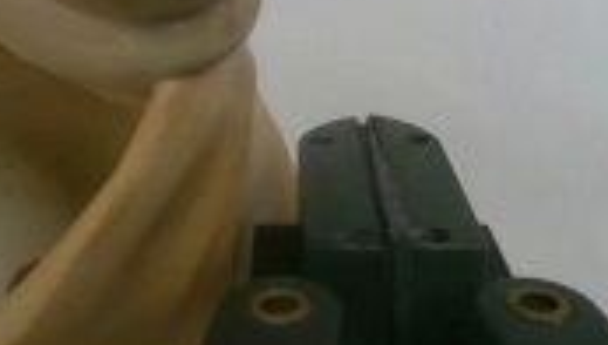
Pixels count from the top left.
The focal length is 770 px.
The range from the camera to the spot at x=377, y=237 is 3.2 inches.
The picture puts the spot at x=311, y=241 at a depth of 3.2 inches.
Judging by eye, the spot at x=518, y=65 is 6.1 inches from the camera.
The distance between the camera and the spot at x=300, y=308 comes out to 2.8 inches.
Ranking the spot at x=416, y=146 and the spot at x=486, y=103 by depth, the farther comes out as the spot at x=486, y=103.
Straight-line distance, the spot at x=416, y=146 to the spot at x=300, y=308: 1.5 inches.
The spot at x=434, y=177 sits 3.6 inches from the camera.
